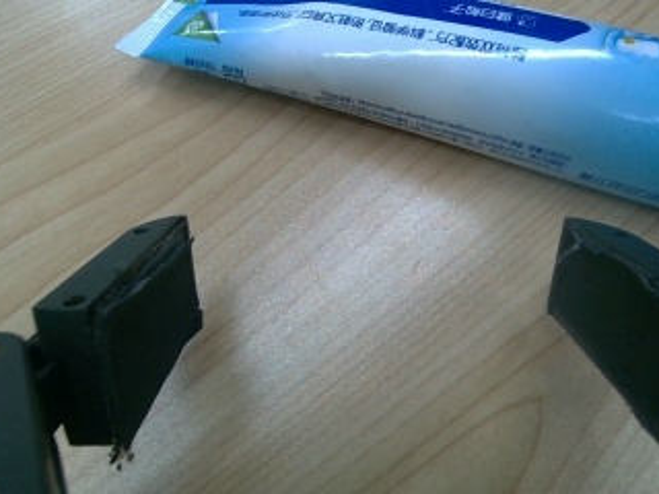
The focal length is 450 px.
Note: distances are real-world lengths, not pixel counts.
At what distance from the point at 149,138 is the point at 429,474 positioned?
4.60 inches

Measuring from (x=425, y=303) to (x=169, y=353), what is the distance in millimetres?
61

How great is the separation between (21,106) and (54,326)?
0.108m

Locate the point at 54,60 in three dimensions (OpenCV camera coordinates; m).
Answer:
(-0.088, -0.060, 0.146)

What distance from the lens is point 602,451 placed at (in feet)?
0.320

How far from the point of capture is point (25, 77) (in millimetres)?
144

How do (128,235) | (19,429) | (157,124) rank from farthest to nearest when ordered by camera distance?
(157,124), (128,235), (19,429)

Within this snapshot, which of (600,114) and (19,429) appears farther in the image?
(600,114)

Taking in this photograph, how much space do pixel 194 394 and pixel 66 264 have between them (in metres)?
0.049

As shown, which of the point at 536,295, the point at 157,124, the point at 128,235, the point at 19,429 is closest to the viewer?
the point at 19,429

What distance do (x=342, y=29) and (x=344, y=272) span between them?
6.3 cm

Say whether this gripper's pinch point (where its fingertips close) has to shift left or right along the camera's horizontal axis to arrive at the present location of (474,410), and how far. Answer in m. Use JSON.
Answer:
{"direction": "right", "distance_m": 0.020}

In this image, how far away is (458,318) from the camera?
110 millimetres

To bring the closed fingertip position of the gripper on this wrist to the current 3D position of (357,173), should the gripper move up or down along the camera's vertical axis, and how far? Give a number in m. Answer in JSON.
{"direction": "up", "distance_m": 0.023}

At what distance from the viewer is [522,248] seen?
0.385 ft

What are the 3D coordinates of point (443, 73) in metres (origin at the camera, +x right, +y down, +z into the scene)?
(0.028, -0.042, 0.108)

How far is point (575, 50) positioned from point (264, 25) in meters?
0.079

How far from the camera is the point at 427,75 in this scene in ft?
0.358

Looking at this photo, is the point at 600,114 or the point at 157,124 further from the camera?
the point at 157,124

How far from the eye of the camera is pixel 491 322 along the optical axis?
110mm

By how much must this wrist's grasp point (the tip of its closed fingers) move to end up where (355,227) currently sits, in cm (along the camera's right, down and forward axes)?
(-0.7, -0.7, 1.0)

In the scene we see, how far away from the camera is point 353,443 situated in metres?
0.100

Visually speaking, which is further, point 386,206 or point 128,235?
point 386,206

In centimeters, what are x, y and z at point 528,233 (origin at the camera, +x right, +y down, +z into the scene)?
(5.4, -0.4, 11.9)

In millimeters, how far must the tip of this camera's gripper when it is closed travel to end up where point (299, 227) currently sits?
25

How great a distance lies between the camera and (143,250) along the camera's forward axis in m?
0.080

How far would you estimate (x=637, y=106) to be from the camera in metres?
0.097
